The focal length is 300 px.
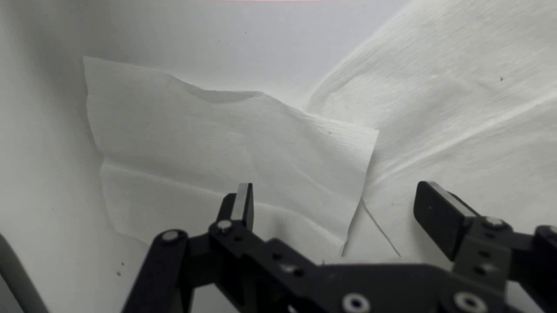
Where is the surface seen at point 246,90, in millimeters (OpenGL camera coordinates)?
(-17, 40, -182)

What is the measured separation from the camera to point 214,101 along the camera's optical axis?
19.0 centimetres

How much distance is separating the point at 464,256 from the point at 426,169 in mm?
88

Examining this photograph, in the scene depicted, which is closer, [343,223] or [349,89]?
[349,89]

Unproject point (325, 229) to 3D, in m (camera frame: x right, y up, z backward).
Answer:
(0.036, -0.052, -0.209)

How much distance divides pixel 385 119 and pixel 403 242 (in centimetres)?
8.8

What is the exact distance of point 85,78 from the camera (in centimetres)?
21.0

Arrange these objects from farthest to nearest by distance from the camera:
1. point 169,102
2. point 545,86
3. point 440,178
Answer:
point 169,102 → point 440,178 → point 545,86

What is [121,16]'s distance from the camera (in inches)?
7.22

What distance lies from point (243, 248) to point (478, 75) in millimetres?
137

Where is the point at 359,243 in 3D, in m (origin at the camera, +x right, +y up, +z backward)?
(0.059, -0.061, -0.207)

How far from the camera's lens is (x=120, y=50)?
0.633ft

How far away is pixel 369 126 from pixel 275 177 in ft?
0.23

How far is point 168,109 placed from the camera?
0.662ft

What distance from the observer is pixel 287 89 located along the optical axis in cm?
17.5

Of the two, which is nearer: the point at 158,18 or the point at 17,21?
the point at 158,18

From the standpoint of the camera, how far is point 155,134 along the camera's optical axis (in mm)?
214

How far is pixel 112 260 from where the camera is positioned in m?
0.30

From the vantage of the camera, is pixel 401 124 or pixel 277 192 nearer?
pixel 401 124

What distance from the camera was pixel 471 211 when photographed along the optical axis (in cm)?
12.4

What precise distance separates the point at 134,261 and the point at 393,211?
0.24 metres

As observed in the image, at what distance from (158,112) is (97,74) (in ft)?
0.17

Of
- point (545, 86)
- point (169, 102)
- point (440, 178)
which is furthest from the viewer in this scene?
point (169, 102)
